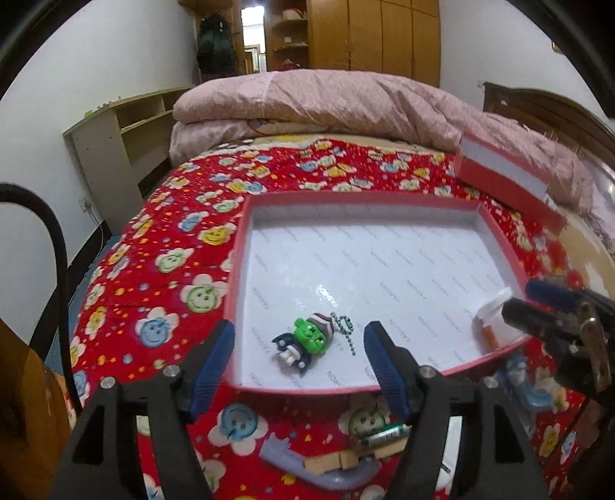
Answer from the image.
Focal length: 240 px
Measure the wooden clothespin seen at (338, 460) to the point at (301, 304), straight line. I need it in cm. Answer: 12.1
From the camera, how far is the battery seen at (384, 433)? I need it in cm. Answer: 10.6
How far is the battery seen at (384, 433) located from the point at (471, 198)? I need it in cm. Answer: 39.7
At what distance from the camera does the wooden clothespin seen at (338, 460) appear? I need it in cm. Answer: 10.7
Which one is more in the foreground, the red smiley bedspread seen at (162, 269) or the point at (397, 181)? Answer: red smiley bedspread seen at (162, 269)
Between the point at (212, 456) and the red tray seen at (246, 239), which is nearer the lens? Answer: point at (212, 456)
